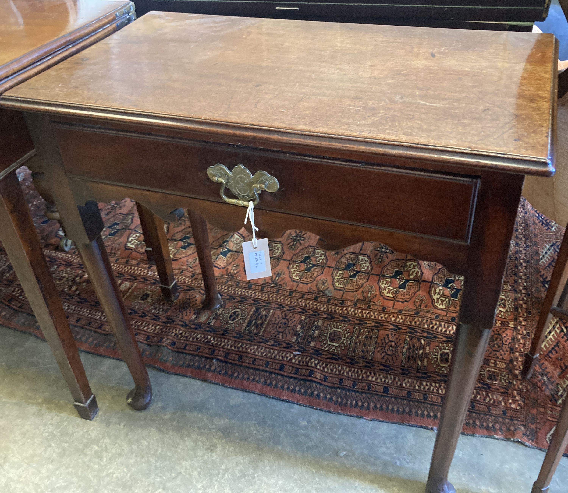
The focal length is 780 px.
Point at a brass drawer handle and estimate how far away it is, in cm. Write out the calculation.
Location: (242, 183)
Opposite edges: (207, 175), (276, 190)
Apparent size = √((276 - 207)² + (190 - 175)²) = 71 px
Actual size ≈ 9.2 cm
Depth = focal length × actual size / apparent size = 780 × 9.2 / 71 = 101.1 cm
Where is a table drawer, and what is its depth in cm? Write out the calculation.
Location: (291, 174)
Opposite edges: (61, 148), (473, 208)
Apparent size = √((473 - 61)² + (208 - 148)²) = 416 px
Actual size ≈ 53.7 cm
Depth = focal length × actual size / apparent size = 780 × 53.7 / 416 = 100.7 cm
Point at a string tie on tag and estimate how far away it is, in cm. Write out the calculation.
Location: (252, 223)
Opposite edges: (249, 201), (255, 248)
Apparent size = √((255 - 249)² + (248 - 201)²) = 47 px
Actual size ≈ 6.2 cm
Depth = focal length × actual size / apparent size = 780 × 6.2 / 47 = 102.9 cm
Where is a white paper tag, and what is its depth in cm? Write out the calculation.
Location: (257, 259)
Opposite edges: (257, 240), (258, 278)
Apparent size = √((258 - 257)² + (278 - 240)²) = 38 px
Actual size ≈ 5.4 cm
Depth = focal length × actual size / apparent size = 780 × 5.4 / 38 = 110.8 cm
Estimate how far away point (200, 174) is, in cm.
105.4
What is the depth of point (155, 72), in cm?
111.3
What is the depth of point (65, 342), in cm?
138.0
